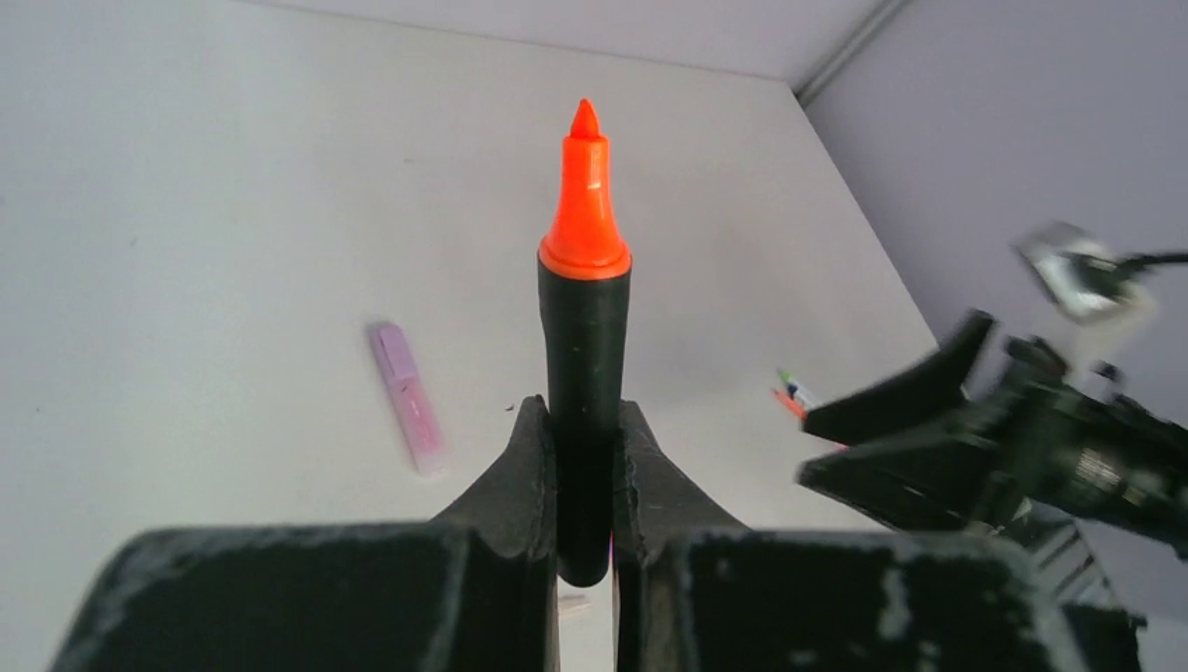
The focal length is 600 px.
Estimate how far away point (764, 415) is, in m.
0.608
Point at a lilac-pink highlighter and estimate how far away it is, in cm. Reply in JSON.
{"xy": [390, 343], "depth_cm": 44.9}
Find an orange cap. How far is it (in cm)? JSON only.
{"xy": [583, 248], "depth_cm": 9.3}
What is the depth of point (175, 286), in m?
0.406
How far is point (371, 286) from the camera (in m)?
0.474
